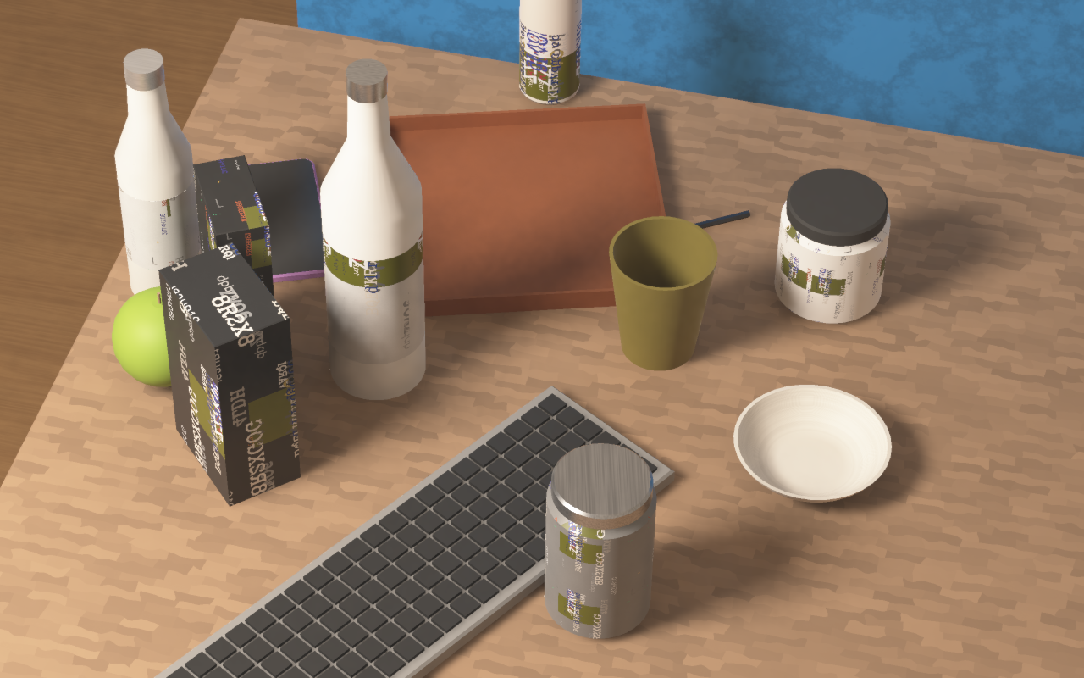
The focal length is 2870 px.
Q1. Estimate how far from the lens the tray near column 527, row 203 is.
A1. 2.41m

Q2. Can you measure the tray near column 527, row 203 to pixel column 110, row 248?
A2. 1.35m

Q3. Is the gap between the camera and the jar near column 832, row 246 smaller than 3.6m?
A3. Yes

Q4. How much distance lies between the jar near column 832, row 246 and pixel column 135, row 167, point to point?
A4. 0.55m

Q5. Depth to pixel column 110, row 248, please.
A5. 3.65m

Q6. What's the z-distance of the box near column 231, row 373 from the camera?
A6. 2.07m

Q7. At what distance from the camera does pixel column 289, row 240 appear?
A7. 2.37m

